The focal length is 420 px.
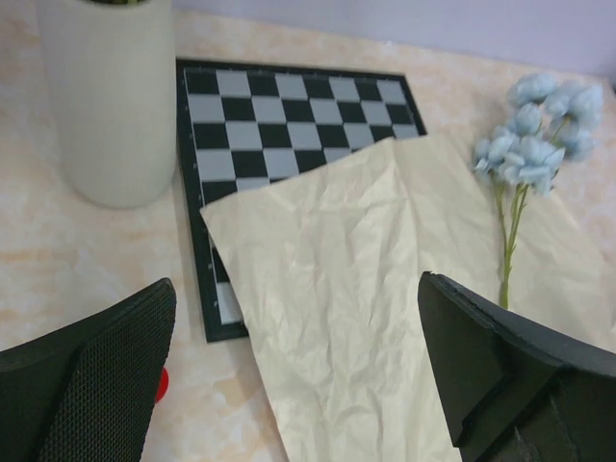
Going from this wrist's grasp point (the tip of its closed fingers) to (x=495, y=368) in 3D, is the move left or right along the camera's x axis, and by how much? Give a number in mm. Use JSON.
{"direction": "right", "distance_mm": 44}

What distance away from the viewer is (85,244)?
372 mm

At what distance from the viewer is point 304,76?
517 millimetres

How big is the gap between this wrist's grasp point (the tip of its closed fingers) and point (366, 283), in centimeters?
26.8

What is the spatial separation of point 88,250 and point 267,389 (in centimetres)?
20.2

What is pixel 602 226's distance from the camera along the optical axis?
623 millimetres

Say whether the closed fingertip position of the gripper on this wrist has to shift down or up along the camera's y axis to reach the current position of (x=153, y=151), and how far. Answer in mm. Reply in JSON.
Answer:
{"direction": "up", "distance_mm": 84}

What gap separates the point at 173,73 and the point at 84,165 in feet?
0.36

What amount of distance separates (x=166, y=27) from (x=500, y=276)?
1.466 ft

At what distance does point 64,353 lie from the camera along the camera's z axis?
7.9cm

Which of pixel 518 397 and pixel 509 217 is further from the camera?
pixel 509 217

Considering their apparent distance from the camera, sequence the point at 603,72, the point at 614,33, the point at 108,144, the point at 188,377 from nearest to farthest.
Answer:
the point at 108,144 < the point at 188,377 < the point at 614,33 < the point at 603,72

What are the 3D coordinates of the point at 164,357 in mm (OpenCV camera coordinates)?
(-47, 41, 134)

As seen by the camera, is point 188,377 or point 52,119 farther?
point 52,119

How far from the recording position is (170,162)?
378 millimetres

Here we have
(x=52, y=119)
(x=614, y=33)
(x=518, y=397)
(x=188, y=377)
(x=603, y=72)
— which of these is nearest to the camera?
(x=518, y=397)

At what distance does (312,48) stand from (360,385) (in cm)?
43.9

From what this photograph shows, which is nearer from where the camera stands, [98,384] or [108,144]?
[98,384]

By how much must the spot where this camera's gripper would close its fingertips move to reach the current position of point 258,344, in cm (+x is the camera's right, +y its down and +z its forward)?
(-4.1, 7.8, 20.7)

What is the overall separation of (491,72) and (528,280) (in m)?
0.37

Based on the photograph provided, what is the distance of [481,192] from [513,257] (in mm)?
95

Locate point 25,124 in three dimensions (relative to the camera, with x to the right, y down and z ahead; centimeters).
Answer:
(-27.5, -10.4, 39.7)

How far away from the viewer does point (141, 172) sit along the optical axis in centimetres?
35.1

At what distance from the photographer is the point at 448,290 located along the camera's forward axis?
12.8 cm

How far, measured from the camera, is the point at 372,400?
0.38 metres

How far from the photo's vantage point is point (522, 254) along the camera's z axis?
1.772 feet

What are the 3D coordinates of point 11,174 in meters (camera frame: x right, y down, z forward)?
(-0.273, -0.052, 0.375)
